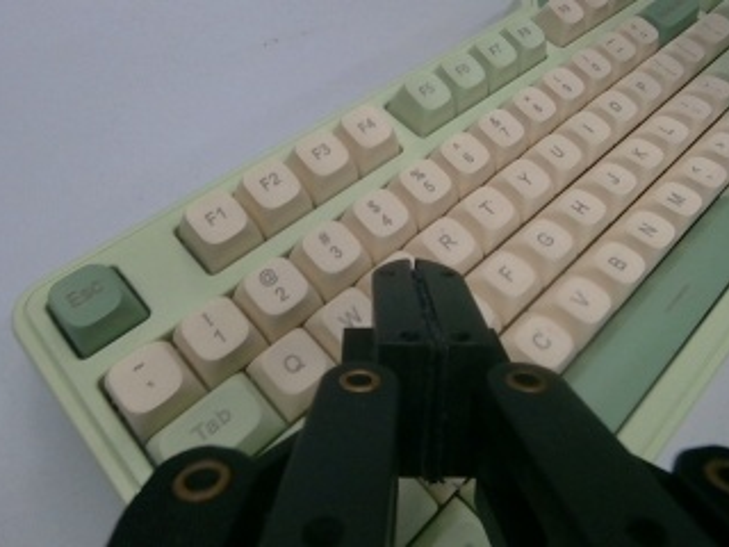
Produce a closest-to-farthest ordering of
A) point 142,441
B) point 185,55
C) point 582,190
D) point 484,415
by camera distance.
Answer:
point 484,415
point 142,441
point 582,190
point 185,55

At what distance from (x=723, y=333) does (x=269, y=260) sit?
131 mm

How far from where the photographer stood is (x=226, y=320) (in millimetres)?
123

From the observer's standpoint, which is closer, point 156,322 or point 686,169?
point 156,322

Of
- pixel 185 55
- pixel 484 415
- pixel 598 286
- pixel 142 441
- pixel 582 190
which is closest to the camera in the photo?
pixel 484 415

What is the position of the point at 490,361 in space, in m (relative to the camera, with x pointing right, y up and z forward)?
(0.019, -0.013, 0.073)

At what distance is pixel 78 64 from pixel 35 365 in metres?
0.170

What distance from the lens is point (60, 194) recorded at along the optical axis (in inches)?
7.35

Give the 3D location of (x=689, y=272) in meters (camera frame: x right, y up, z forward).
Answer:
(0.096, 0.000, 0.146)

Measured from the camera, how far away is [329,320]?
128mm

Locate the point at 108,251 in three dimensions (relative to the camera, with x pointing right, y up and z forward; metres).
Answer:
(-0.072, 0.006, 0.137)

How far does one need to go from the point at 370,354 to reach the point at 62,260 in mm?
139

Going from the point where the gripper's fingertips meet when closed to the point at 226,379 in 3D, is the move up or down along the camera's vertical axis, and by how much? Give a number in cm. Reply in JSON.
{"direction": "down", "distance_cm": 1.9}

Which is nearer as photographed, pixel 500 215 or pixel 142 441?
pixel 142 441

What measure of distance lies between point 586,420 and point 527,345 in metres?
0.071

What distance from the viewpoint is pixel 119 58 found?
0.766 feet

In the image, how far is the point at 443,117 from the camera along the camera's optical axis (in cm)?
17.3

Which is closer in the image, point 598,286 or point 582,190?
point 598,286

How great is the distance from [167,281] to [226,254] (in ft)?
0.058

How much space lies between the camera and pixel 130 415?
0.365 ft

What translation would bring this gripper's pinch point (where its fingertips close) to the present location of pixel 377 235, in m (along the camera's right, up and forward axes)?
(-0.005, 0.018, 0.028)

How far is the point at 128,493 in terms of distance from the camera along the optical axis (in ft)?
0.357

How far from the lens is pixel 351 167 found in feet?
0.509

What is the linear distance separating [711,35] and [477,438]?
232mm

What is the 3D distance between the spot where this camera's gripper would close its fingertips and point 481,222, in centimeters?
5.0

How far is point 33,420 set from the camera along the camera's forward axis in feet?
0.461

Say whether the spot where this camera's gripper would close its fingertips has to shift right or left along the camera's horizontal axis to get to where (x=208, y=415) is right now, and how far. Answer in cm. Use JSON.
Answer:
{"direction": "left", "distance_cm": 4.4}
